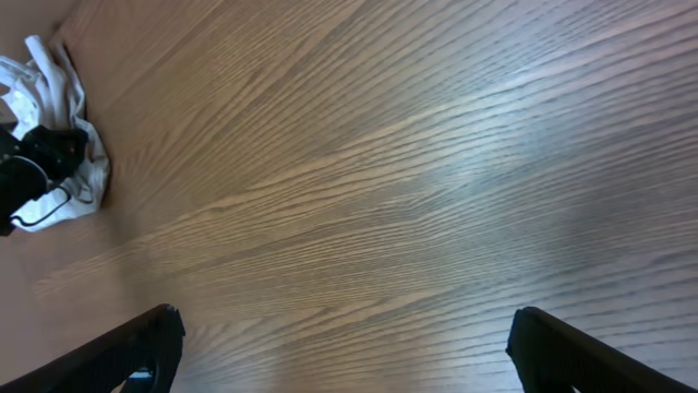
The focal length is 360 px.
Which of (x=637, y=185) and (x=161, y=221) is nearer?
(x=637, y=185)

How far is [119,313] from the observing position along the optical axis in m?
0.642

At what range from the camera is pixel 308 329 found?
1.401 feet

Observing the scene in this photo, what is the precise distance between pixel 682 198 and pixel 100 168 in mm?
714

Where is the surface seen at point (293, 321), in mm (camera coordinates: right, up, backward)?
(-64, -156, -436)

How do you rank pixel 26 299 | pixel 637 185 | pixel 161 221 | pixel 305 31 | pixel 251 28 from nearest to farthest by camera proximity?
1. pixel 637 185
2. pixel 305 31
3. pixel 251 28
4. pixel 161 221
5. pixel 26 299

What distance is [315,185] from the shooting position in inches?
15.31

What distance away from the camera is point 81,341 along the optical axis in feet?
2.422

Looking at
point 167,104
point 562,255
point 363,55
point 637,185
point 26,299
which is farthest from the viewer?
point 26,299

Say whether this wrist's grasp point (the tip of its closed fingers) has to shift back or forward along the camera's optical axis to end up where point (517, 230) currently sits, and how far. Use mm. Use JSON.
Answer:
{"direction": "forward", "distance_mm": 202}

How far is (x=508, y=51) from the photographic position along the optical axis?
27.9 centimetres

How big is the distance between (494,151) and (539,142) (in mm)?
34

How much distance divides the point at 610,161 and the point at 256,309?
0.414 m

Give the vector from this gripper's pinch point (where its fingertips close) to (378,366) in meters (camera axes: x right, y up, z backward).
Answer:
(0.037, -0.153, -0.291)

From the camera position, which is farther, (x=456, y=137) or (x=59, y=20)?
(x=59, y=20)

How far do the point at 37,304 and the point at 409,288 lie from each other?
92.4 cm

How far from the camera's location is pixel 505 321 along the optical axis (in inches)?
12.31

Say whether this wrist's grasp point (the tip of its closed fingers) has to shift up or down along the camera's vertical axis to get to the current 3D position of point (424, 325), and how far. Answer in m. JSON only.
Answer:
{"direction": "down", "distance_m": 0.095}

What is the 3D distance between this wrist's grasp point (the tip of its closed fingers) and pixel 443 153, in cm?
24.9

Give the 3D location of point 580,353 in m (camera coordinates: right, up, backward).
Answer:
(0.046, -0.031, -0.068)

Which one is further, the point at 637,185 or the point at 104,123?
the point at 104,123

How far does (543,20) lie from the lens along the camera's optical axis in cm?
26.5

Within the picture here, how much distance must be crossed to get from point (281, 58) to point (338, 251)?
0.721 ft

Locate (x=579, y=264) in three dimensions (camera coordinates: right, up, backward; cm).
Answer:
(18.6, -5.5, -27.8)

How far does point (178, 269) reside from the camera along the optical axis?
53.3 cm

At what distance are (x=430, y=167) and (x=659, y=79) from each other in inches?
6.68

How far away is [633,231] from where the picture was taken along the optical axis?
0.847 feet
